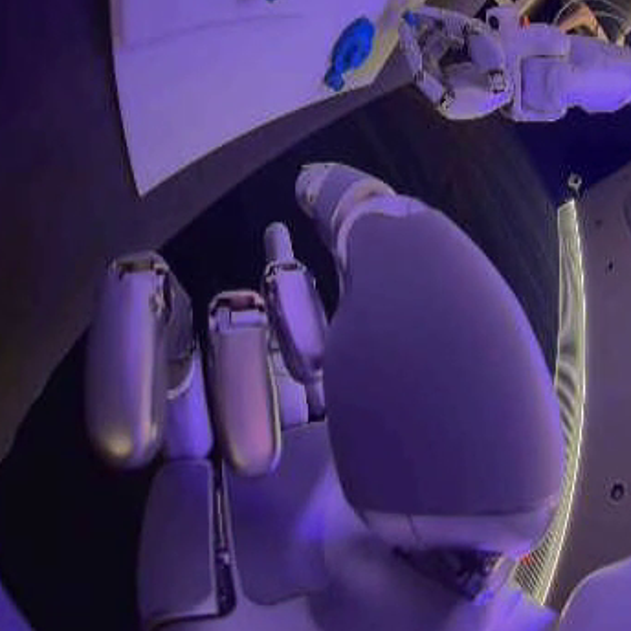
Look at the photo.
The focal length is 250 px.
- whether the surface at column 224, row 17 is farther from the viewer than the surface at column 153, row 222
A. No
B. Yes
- A. No
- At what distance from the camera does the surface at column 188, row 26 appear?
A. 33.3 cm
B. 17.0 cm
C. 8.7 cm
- C. 8.7 cm
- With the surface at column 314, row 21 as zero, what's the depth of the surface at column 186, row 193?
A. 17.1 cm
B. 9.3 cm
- B. 9.3 cm
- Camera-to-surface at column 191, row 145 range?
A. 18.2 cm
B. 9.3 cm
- A. 18.2 cm
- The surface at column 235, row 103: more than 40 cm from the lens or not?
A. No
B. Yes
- A. No
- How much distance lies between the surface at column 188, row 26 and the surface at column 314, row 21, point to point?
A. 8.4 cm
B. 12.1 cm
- B. 12.1 cm
